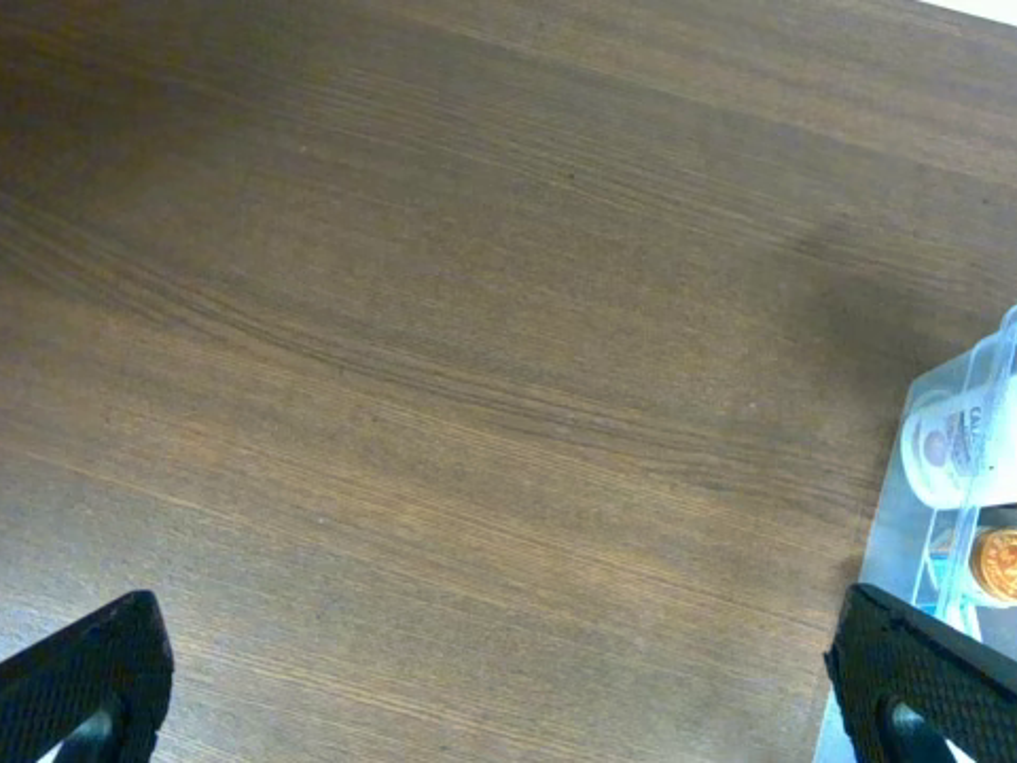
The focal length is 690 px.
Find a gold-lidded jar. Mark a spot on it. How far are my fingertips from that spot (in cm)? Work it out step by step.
Where the fingertips would meet: pixel (501, 626), depth ≈ 9.5 cm
Gold-lidded jar: pixel (1011, 560), depth ≈ 36.6 cm
Forward = object depth - fingertip depth = 36.6 - 9.5 = 27.1 cm
Right of the fingertips ≈ 27.1 cm
Down from the fingertips ≈ 6.2 cm
Distance = √(forward² + right² + down²) = √(27.1² + 27.1² + 6.2²) = 38.8 cm
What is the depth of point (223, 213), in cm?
46.3
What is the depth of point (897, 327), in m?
0.460
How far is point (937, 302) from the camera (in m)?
0.467
